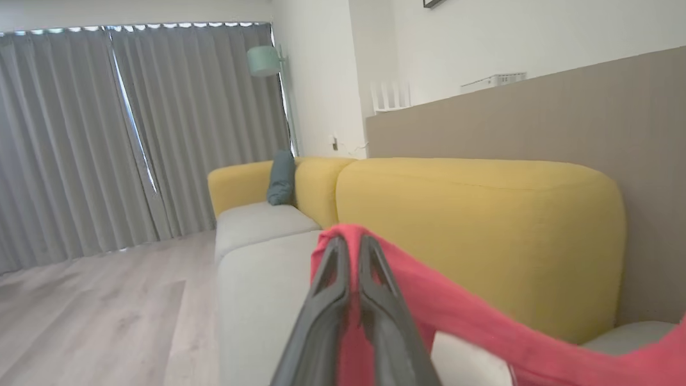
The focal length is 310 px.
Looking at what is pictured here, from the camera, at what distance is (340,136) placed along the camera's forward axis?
222.3 centimetres

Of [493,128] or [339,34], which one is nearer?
[493,128]

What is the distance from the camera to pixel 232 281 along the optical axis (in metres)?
1.090

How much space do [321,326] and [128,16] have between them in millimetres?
3868

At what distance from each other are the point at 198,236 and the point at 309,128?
1637 millimetres

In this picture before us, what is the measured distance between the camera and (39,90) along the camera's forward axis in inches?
108.98

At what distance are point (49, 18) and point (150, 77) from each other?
88.0 centimetres

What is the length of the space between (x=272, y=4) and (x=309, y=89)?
1.280m

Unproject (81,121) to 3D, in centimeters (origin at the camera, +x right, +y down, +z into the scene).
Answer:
(-240.4, -65.8, 292.0)

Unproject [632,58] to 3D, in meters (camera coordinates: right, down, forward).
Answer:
(0.614, -0.288, 0.644)

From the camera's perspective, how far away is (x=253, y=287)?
3.256ft

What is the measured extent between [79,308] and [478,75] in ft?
8.349

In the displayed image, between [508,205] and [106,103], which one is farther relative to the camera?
[106,103]

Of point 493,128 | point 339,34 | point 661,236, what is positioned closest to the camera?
point 661,236

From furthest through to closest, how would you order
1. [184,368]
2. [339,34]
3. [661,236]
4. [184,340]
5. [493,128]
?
1. [339,34]
2. [184,340]
3. [184,368]
4. [493,128]
5. [661,236]

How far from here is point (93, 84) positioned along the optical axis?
2.932m

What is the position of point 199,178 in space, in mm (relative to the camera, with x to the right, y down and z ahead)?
(-1511, -149, 3355)

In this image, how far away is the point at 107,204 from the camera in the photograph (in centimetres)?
304.0

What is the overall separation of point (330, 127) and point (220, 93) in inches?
63.74

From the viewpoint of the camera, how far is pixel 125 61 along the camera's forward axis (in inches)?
118.73

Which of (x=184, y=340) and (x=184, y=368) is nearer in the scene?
(x=184, y=368)

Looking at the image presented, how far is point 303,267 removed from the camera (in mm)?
1096

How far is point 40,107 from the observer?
279.5 cm
